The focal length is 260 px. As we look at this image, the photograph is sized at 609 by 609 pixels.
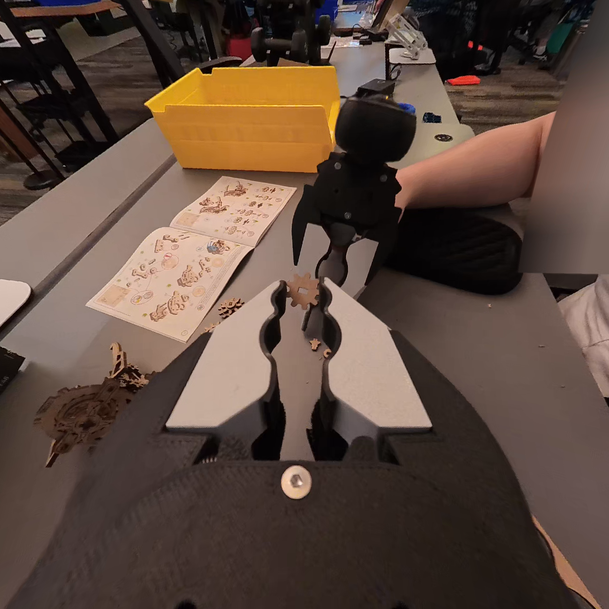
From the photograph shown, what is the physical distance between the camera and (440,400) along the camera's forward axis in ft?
0.23

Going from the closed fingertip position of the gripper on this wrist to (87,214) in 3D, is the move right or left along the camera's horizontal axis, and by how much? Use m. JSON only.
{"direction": "left", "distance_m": 0.340}

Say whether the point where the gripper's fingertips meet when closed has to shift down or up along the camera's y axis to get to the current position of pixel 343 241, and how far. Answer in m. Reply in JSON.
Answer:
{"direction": "up", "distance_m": 0.049}

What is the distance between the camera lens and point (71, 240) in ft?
1.20

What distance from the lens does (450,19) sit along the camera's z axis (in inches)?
53.85

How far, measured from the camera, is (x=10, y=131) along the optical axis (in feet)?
6.13

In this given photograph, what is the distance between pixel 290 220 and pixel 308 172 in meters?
0.14

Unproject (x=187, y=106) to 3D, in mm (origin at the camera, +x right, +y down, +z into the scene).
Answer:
(-176, -299, 385)

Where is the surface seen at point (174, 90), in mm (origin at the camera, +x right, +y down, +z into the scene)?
(-232, -380, 454)

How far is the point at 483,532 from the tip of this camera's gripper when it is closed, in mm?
125

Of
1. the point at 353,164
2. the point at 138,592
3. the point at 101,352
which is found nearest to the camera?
the point at 138,592

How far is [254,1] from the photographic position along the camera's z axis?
3.75 metres

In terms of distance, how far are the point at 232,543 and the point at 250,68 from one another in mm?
684

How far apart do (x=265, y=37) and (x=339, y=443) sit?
1142 millimetres

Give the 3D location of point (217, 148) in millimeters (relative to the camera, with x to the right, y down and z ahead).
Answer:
(-148, -266, 437)

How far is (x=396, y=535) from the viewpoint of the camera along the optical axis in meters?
0.04

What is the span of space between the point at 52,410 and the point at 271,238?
0.28m

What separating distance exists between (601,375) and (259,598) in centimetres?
37.5

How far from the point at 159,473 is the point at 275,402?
0.03m

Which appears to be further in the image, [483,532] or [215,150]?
[215,150]

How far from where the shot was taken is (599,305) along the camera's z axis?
0.28 meters

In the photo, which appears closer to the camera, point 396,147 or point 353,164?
point 396,147

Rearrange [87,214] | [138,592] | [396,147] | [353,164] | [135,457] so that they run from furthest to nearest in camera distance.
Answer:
1. [87,214]
2. [353,164]
3. [396,147]
4. [135,457]
5. [138,592]

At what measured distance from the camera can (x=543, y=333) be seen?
9.98 inches

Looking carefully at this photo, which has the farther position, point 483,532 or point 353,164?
point 353,164

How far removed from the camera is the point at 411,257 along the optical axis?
29.8 cm

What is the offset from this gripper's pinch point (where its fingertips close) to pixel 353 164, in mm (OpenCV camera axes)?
(43, -105, 66)
